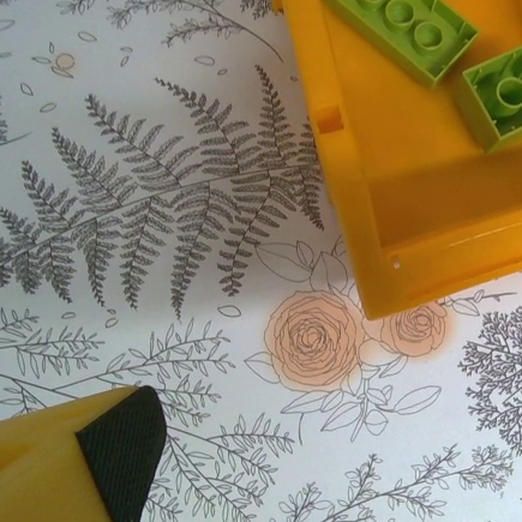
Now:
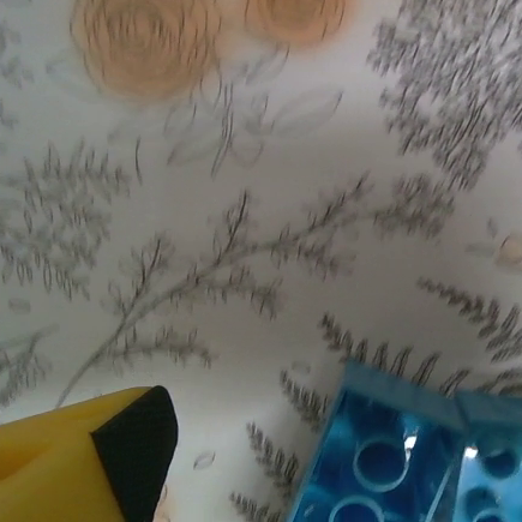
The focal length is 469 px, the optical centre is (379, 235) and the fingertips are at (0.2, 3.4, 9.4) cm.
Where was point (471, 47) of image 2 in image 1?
out of view
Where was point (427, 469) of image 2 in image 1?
out of view
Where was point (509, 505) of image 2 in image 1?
out of view
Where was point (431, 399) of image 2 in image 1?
out of view
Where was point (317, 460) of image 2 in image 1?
out of view
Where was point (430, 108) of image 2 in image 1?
[498, 399]
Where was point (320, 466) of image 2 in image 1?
out of view
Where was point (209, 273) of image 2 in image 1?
[343, 512]
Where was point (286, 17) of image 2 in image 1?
[407, 334]
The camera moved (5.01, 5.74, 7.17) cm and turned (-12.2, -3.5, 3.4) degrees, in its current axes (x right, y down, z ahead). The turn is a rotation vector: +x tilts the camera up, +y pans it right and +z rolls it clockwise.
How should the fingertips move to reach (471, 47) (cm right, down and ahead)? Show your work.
In image 1: out of view, so can't triangulate
Depth ≈ 12.7 cm
Right of the camera = (x - centre x) · depth / focal length = (471 - 379) · 12.7 / 469 = 2.5 cm
Down from the camera = (y - centre y) · depth / focal length = (47 - 235) · 12.7 / 469 = -5.1 cm
Offset = (right, down, depth) - fingertips = (2.5, -5.1, 12.7) - (0.2, 3.4, 9.4) = (2.3, -8.5, 3.3) cm
Is that point where the fingertips would close? no
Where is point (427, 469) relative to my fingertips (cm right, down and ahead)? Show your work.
In image 1: out of view, so can't triangulate
Depth ≈ 11.4 cm
Right of the camera = (x - centre x) · depth / focal length = (427 - 379) · 11.4 / 469 = 1.2 cm
Down from the camera = (y - centre y) · depth / focal length = (469 - 235) · 11.4 / 469 = 5.7 cm
Offset = (right, down, depth) - fingertips = (1.2, 5.7, 11.4) - (0.2, 3.4, 9.4) = (1.0, 2.3, 2.0) cm
Is that point where the fingertips would close? no
